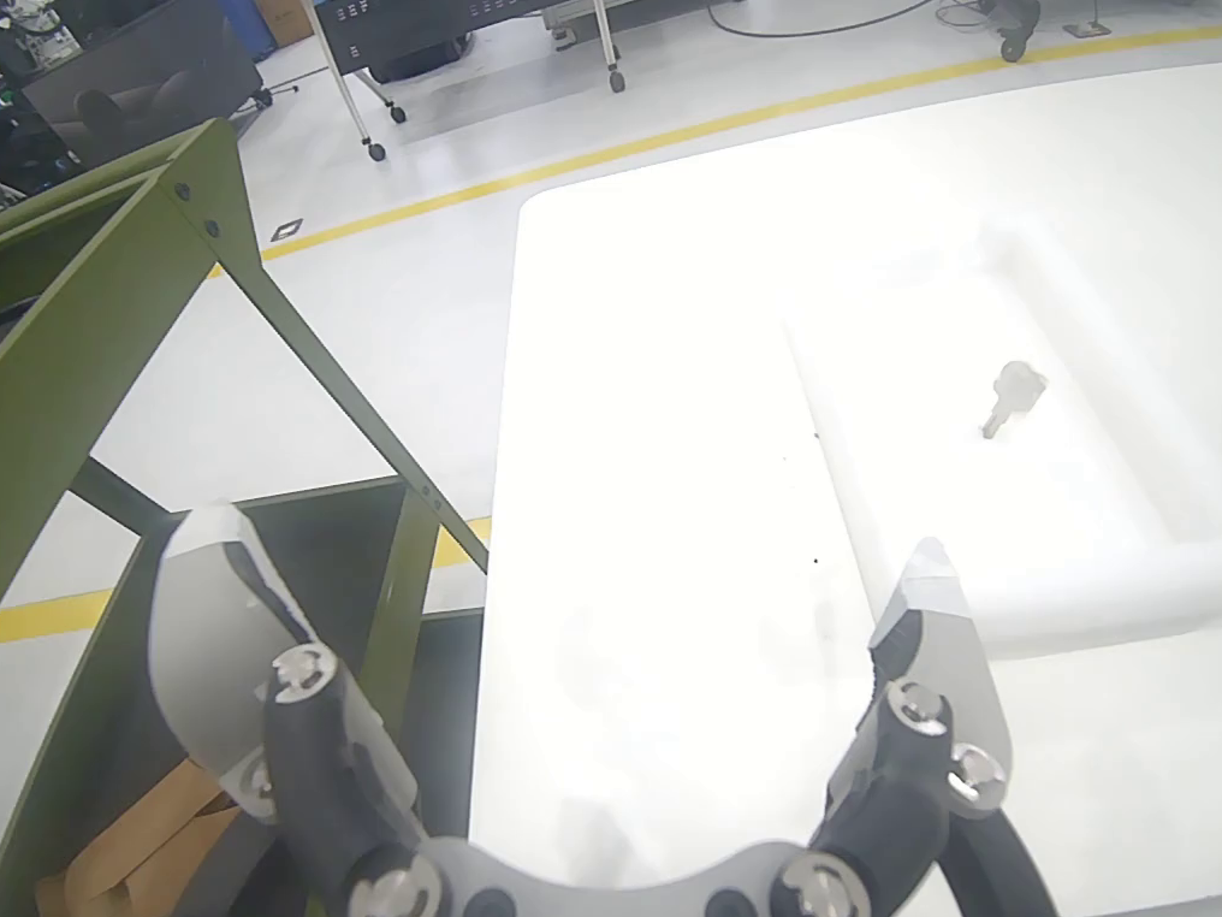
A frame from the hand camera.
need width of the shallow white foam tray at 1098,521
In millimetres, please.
172 mm.

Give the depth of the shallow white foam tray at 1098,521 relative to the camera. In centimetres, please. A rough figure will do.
27 cm.

